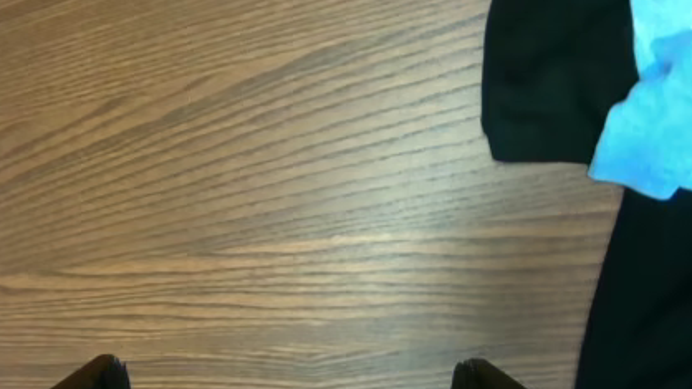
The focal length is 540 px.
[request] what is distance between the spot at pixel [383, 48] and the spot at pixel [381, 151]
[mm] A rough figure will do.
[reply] about 62 mm
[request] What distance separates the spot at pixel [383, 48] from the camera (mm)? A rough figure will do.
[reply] about 330 mm
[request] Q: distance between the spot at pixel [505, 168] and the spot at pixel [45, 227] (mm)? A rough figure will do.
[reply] about 335 mm
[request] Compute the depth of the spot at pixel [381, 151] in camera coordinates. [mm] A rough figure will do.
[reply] about 333 mm
